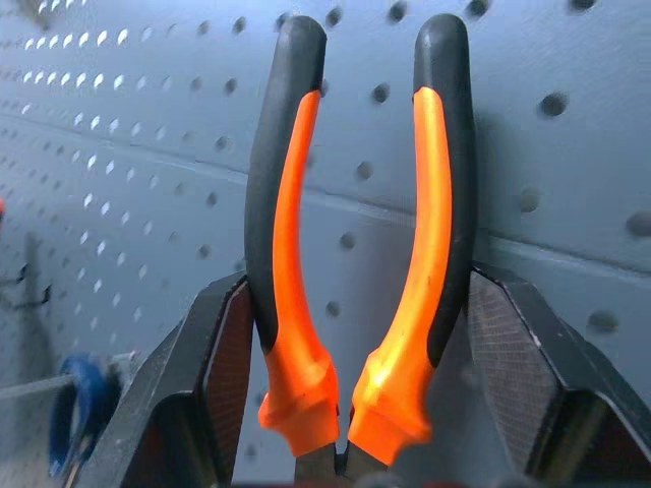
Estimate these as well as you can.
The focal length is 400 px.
> Depth-wise, which is further back, the point at x=609, y=287 or the point at x=204, y=27?
the point at x=204, y=27
> Estimate how far from the lens the point at x=219, y=402 is.
68 millimeters
> What depth would a depth sensor at the camera report for the point at x=78, y=125?
236 millimeters
> i need the depth for the point at x=352, y=44
129 millimeters
> Estimate depth: the point at x=391, y=449.
86 millimeters
> Find the depth of the point at x=200, y=133.
171 millimeters
> Give me the direct distance from the point at x=219, y=402 to the point at x=200, y=133.
131 millimeters
